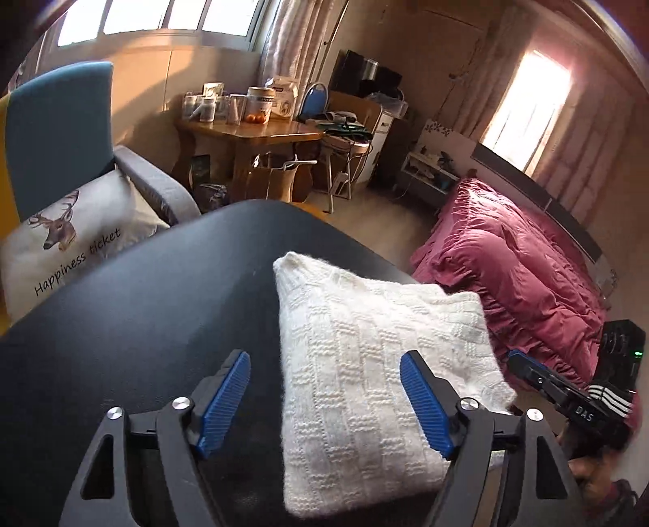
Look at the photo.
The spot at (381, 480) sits 12.6 cm from the camera.
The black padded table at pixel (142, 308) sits 23.5 cm from the camera.
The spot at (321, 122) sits 125.6 cm from the camera.
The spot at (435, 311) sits 25.2 cm from the camera.
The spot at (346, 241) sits 44.6 cm from the camera.
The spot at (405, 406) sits 15.4 cm from the camera.
